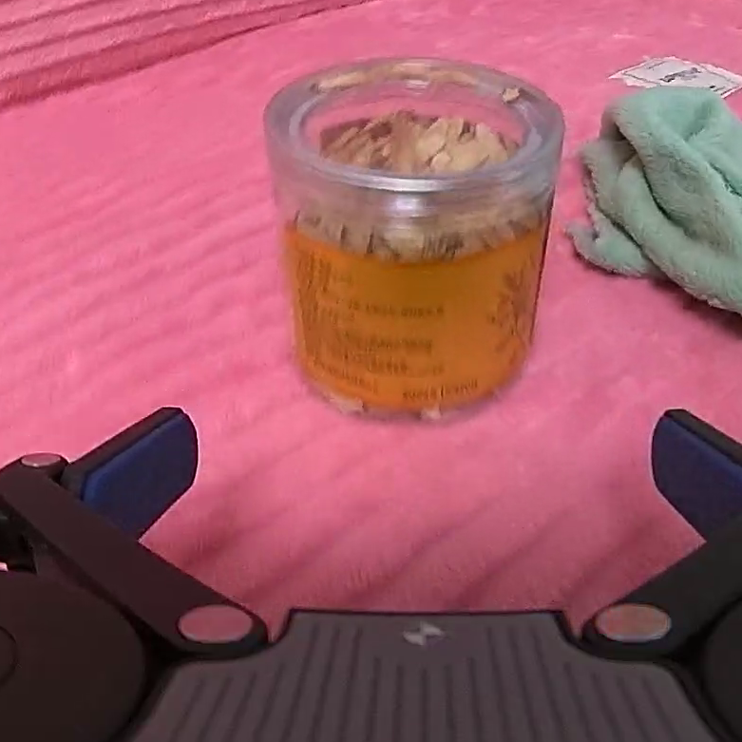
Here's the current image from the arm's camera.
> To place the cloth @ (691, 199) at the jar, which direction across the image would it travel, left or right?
Left.
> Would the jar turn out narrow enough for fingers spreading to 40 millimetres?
No.
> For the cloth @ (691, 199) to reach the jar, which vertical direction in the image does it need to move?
Down.
